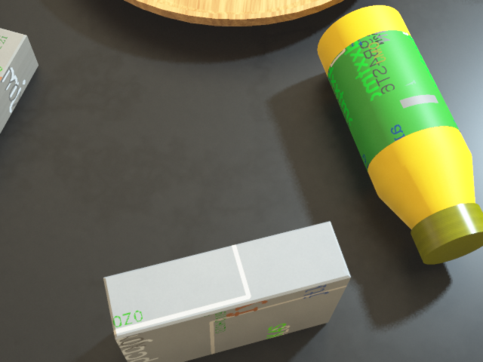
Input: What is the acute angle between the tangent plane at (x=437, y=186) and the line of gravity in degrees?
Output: 65 deg.
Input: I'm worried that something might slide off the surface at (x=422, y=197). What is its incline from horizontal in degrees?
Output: 45 deg.
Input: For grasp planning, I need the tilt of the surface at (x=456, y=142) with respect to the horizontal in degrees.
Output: 32 deg.
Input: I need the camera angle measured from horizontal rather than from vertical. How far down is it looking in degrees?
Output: 62 deg.
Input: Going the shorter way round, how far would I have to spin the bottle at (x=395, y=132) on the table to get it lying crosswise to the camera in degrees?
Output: 74 deg.
